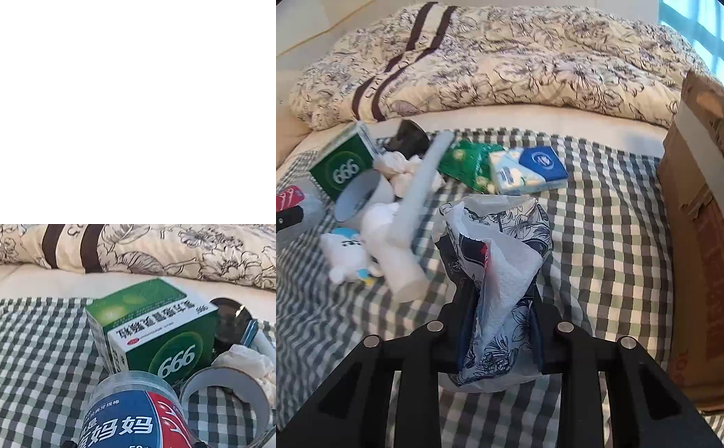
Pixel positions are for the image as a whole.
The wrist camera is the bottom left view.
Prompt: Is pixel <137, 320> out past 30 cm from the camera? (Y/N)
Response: N

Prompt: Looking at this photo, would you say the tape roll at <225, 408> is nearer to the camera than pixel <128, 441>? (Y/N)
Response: N

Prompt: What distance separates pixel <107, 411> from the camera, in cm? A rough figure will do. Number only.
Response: 10

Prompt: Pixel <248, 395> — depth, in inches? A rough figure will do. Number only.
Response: 8

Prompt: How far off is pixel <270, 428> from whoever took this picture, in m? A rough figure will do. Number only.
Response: 0.19

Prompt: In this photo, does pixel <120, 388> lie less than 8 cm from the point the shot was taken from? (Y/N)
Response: N

